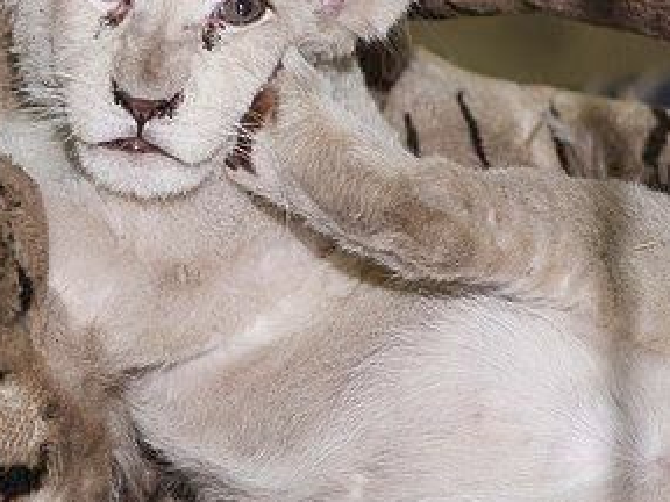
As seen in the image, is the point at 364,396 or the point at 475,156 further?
the point at 475,156

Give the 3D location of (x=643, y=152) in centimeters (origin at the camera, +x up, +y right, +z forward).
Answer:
(14, 42, 712)

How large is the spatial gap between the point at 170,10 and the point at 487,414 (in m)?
0.58

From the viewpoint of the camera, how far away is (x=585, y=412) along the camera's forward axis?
533cm

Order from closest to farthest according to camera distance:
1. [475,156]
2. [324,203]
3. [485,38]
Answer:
[324,203], [475,156], [485,38]

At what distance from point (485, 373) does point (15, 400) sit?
0.73m

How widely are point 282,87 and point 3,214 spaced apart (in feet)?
1.26

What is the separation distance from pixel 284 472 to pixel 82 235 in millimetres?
364

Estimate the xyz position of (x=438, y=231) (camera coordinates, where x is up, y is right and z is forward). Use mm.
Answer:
(20, 103, 5141)

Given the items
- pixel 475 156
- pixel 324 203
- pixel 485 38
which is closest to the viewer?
pixel 324 203

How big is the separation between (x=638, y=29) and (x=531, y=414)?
3.29 ft

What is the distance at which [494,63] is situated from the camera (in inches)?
505

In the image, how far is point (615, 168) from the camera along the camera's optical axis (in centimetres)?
722

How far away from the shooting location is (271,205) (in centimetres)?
557

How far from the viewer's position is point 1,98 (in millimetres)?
6167

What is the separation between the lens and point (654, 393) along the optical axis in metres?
5.25

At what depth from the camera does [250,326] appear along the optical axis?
5.64 meters

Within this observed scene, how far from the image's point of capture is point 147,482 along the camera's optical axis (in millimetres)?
5736

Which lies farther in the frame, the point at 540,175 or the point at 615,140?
the point at 615,140

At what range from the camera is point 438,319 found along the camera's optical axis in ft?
18.3

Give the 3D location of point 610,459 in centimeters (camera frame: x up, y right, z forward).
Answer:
(-21, 28, 528)

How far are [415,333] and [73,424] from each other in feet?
1.85

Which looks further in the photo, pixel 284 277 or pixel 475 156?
pixel 475 156
